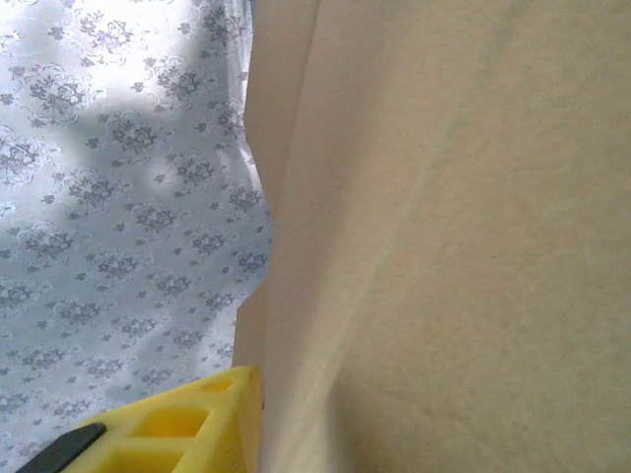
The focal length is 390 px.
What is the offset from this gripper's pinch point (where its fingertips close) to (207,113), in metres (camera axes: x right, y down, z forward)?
(-0.144, -0.196, 0.407)

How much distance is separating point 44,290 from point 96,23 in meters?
0.339

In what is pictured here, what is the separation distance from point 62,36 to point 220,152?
210 mm

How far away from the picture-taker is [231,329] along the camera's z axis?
0.689 meters

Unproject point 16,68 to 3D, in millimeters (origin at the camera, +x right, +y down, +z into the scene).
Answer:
(-309, -173, 392)

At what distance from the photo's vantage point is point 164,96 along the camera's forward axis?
1.534ft

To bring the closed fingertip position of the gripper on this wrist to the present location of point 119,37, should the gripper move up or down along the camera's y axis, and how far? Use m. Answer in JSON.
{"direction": "up", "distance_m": 0.255}

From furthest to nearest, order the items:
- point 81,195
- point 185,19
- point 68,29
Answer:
point 81,195, point 185,19, point 68,29

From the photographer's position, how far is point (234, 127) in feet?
1.724

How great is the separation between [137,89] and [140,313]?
0.329 metres

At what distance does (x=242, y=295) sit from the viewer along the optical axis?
0.665m

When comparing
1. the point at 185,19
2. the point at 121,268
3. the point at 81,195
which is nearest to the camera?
the point at 185,19

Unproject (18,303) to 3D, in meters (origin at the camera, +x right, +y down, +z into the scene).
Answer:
(-0.389, 0.086, 0.496)

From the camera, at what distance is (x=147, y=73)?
0.449 metres

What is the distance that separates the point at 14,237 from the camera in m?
0.460

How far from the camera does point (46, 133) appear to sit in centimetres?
42.9

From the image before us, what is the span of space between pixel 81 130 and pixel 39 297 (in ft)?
0.764

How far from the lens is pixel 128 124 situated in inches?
18.26

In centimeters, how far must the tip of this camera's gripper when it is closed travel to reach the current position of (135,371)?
64.5

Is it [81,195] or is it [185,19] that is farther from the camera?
[81,195]

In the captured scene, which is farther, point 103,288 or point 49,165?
point 103,288

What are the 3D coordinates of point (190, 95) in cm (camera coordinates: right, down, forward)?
(-15.8, -17.8, 48.1)

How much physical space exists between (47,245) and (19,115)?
160 millimetres

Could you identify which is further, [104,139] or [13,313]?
[13,313]

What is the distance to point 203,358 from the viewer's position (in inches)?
27.13

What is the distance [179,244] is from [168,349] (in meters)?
0.199
